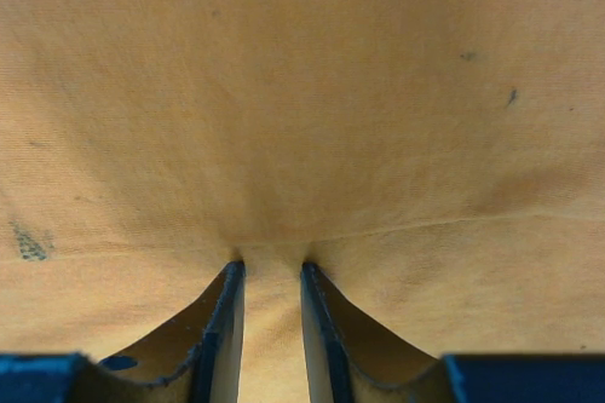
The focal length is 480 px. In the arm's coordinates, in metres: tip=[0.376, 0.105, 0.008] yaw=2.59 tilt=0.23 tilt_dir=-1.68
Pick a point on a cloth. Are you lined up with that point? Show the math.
Cloth: at (410, 104)
Going straight down, the gripper lands at: (271, 275)
Gap right in the picture ≈ 0.033 m
Gap up in the picture ≈ 0.059 m
Picture right, in the arm's axes = (cos(yaw), sin(yaw)) = (cos(2.59), sin(2.59)) = (-0.852, 0.524)
Picture up, in the arm's axes = (-sin(yaw), cos(yaw)) = (-0.524, -0.852)
Move = gap right × picture right + gap up × picture up = 0.033 × (-0.852, 0.524) + 0.059 × (-0.524, -0.852) = (-0.059, -0.033) m
New position = tip + move = (0.376, 0.105) + (-0.059, -0.033) = (0.317, 0.072) m
Distance to move = √((-0.059)² + (-0.033)²) = 0.068 m
Lined up (within 0.02 m)? 0.068 ≥ 0.02, so no
